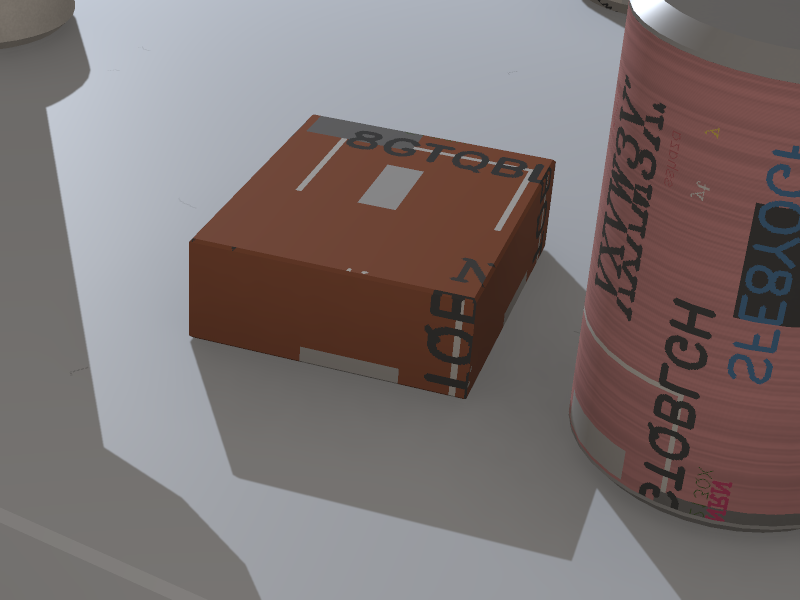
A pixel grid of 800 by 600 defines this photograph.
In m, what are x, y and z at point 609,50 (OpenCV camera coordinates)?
(0.081, -0.096, 0.594)

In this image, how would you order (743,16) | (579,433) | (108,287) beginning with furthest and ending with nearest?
1. (108,287)
2. (579,433)
3. (743,16)

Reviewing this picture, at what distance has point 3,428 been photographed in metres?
0.352

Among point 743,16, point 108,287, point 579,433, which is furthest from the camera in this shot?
point 108,287

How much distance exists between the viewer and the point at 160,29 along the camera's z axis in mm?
581

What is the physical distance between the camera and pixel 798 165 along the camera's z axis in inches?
11.41

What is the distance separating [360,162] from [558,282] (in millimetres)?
64

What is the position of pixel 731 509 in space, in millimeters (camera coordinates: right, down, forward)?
(71, 45, 330)

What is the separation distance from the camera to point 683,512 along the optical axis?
0.333 metres

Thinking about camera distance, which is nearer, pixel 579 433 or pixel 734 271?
pixel 734 271

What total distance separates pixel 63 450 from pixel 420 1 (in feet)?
1.095

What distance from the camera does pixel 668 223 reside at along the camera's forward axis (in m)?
0.309

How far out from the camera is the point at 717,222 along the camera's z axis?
11.85 inches

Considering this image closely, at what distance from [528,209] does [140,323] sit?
0.105 meters

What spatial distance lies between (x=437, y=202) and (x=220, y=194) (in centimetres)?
8.7

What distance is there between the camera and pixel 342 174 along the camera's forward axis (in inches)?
16.33

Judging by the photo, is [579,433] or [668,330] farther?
[579,433]

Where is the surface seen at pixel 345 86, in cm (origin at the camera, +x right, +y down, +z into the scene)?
(-1.9, -7.5, 54.4)

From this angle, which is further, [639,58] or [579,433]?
[579,433]

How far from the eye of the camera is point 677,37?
295 millimetres

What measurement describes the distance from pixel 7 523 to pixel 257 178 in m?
0.124

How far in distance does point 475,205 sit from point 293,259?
2.27 inches

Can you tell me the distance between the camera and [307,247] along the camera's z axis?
377 millimetres
